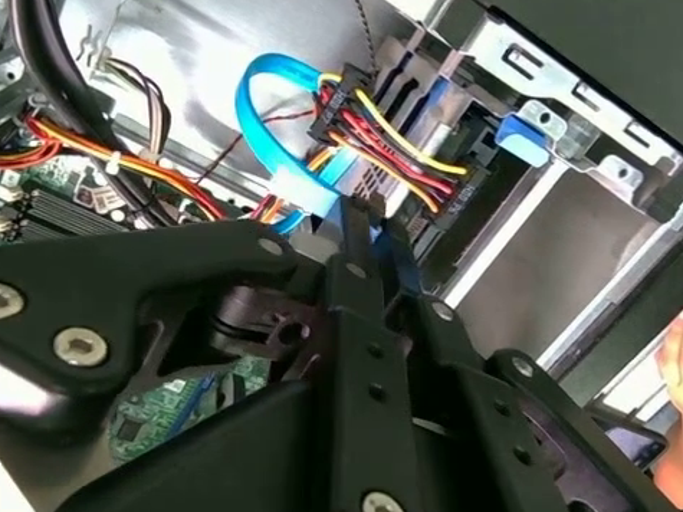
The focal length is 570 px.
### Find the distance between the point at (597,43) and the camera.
Around 0.153 meters

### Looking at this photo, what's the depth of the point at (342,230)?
Around 0.141 meters

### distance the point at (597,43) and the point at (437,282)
Around 0.091 meters

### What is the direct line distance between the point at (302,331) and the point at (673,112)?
Around 0.127 meters

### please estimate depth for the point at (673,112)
Around 0.165 meters

